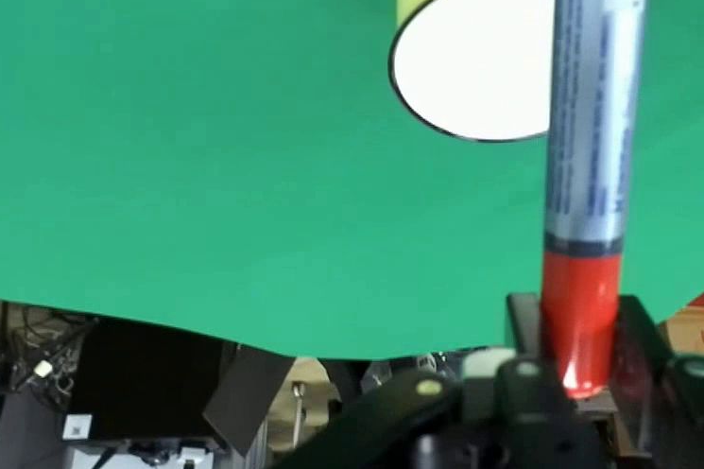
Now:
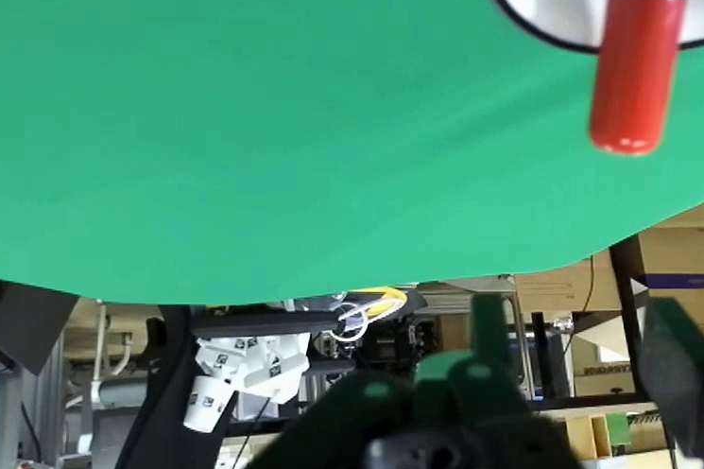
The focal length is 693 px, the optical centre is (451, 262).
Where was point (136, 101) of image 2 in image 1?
[285, 198]
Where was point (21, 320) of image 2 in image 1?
[233, 405]
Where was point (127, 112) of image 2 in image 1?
[280, 205]
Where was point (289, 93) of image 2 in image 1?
[378, 185]
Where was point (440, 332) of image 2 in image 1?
[615, 431]
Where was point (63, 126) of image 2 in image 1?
[244, 217]
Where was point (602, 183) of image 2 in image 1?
[643, 243]
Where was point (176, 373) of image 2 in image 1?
hidden
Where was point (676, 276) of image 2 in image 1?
out of view
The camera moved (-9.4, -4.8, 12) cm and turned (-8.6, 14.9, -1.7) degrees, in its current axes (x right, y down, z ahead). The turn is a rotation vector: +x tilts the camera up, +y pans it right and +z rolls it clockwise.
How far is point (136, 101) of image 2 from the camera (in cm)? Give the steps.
Same point in image 1: (285, 198)
Lens distortion: small
Corrected for the turn = (285, 198) rotated by (8.6, -14.9, 1.7) degrees = (72, 69)
Disparity in x = 72 - 136 = -64 px
Pixels from centre = 72 - 451 = -379 px
Depth = (focal length · move right - pixels from centre · move ahead) / disparity = (693 · (-9.4) - (-379) · 12) / (-64) = (-6514.2 - (-4548)) / (-64) = -1966.2 / (-64) = 30.7 cm
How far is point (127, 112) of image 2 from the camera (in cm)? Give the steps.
Same point in image 1: (280, 205)
Lens distortion: small
Corrected for the turn = (280, 205) rotated by (8.6, -14.9, 1.7) degrees = (66, 77)
Disparity in x = 66 - 127 = -61 px
Pixels from centre = 66 - 451 = -385 px
Depth = (focal length · move right - pixels from centre · move ahead) / disparity = (693 · (-9.4) - (-385) · 12) / (-61) = (-6514.2 - (-4620)) / (-61) = -1894.2 / (-61) = 31.1 cm
